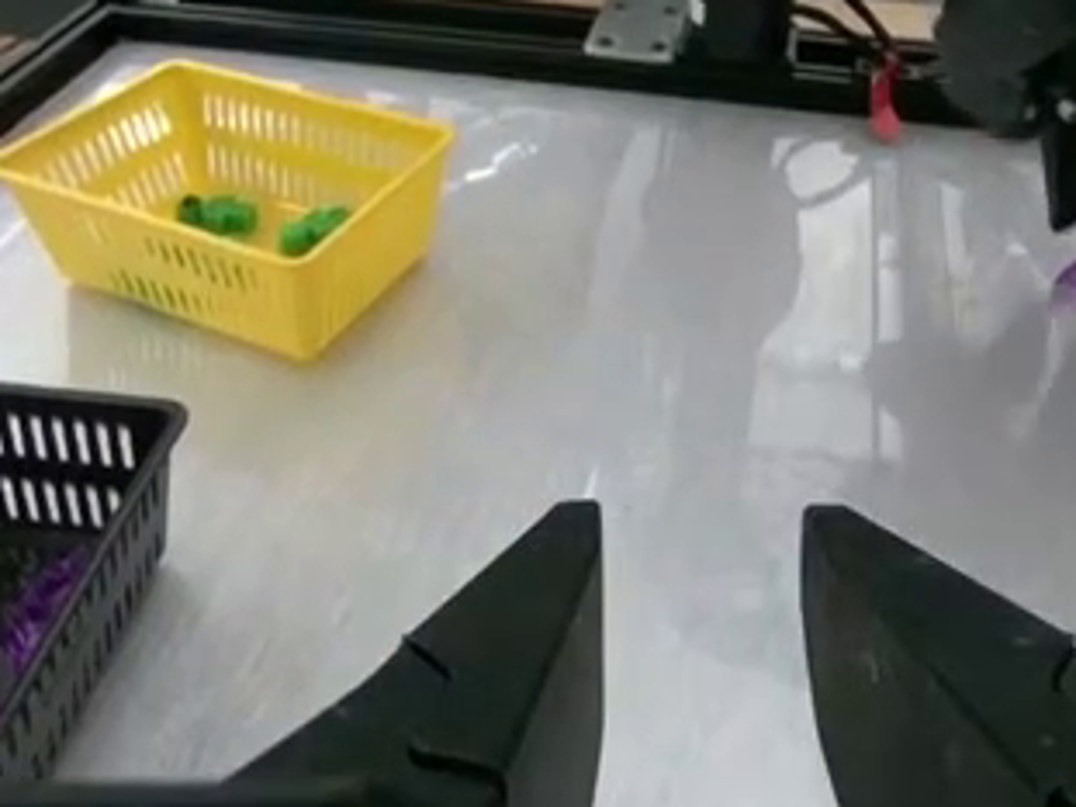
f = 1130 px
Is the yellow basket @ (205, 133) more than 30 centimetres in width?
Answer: No.
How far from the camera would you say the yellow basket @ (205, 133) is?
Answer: 511 millimetres.
